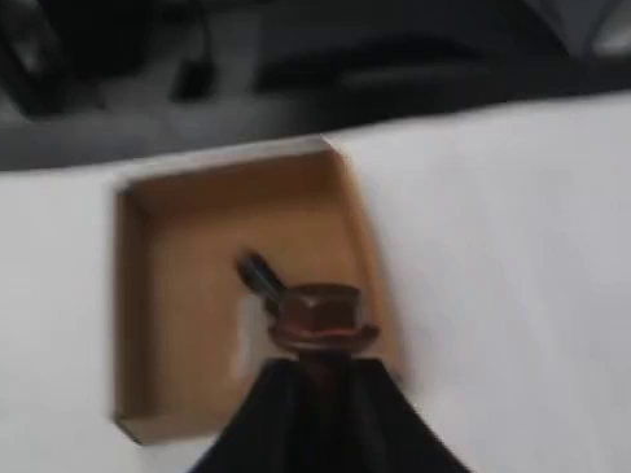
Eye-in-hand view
Comparing the copper bolt located at column 320, row 316 and the cardboard box located at column 144, row 337, the more distant object is the cardboard box.
Seen from the camera, point column 538, row 349 lies at a depth of 0.369 metres.
Between point column 153, row 149 and point column 253, row 267, the one that lies farther from the camera is point column 153, row 149.
Point column 108, row 227 sits deeper in the scene than point column 597, row 328, by 0.074 metres.
